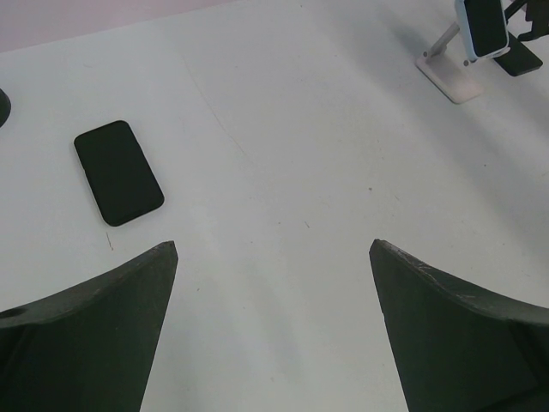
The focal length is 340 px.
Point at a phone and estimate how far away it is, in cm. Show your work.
Pixel: (126, 190)
Edge pixels: (89, 185), (145, 159)
Apparent size = √((145 − 89)² + (185 − 159)²) = 62 px
Physical size ≈ 7.4 cm
Distance = focal length × physical size ÷ apparent size = 340 × 7.4 ÷ 62 = 40.6 cm
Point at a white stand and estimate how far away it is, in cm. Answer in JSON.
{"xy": [455, 81], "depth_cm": 55.4}
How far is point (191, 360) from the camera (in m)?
0.343
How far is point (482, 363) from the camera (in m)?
0.072
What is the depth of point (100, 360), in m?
0.090
